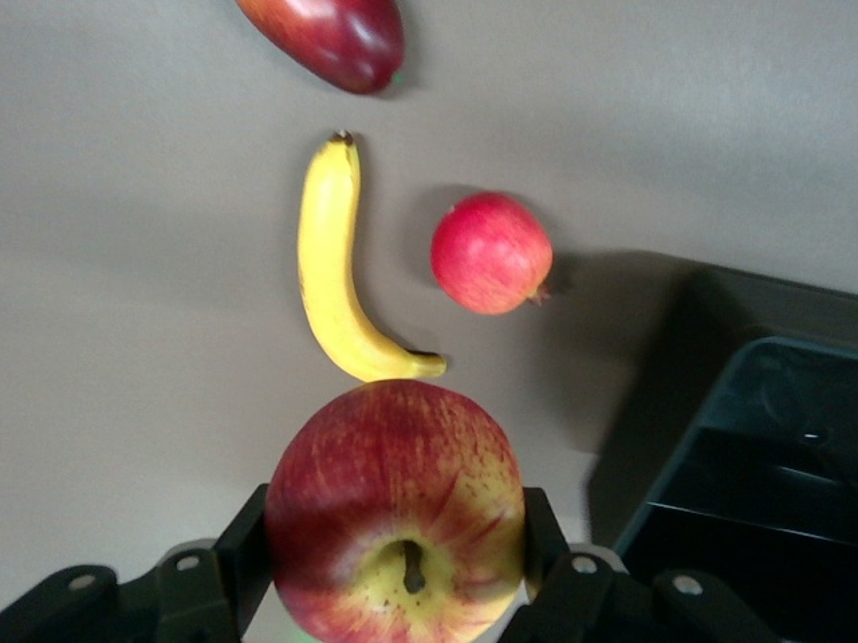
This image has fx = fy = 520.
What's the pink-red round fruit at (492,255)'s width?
7.4 cm
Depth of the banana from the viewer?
37.7 cm
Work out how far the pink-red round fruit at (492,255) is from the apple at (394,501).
21.0 cm
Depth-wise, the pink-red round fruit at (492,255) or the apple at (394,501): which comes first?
The apple
